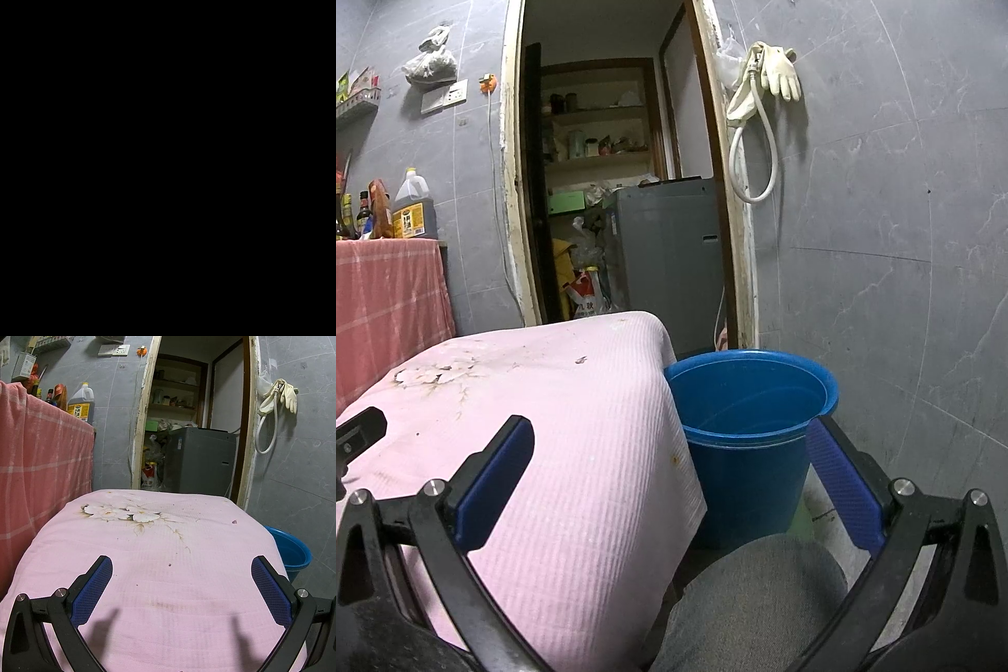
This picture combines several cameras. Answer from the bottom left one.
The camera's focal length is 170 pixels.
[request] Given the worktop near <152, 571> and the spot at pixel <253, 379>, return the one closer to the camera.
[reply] It looks like the worktop near <152, 571> is nearer.
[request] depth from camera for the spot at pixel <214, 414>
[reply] That's 173.4 cm.
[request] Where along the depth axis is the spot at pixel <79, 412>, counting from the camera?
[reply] I'd say 59.7 cm.
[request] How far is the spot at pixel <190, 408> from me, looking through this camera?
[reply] It's 193.6 cm away.
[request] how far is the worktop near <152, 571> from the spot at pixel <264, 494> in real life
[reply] Looks like 104.8 cm.
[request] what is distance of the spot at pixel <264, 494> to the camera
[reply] Its depth is about 97.1 cm.
